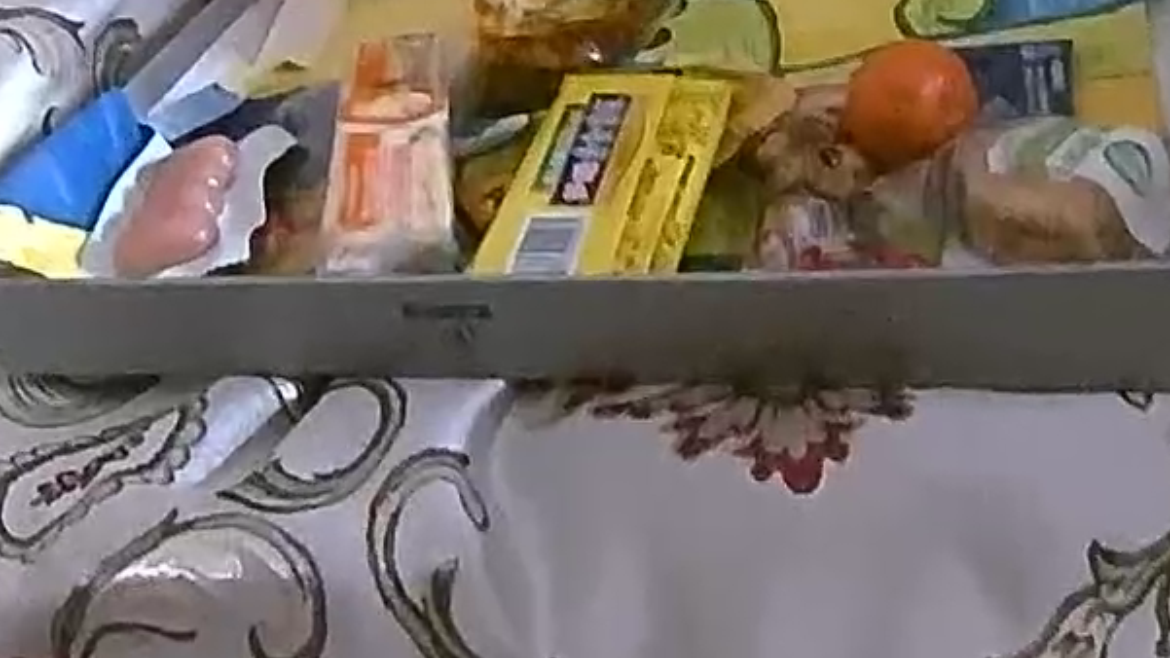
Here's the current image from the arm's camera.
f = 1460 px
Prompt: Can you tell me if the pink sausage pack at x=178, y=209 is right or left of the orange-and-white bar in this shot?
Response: Left.

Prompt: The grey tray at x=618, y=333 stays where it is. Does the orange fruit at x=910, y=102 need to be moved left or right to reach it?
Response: Left.

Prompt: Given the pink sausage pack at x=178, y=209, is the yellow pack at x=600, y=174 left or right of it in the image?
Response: Right.

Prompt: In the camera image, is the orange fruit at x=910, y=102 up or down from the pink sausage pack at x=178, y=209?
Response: Up.

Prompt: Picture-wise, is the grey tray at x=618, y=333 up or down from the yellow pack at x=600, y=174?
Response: Down.

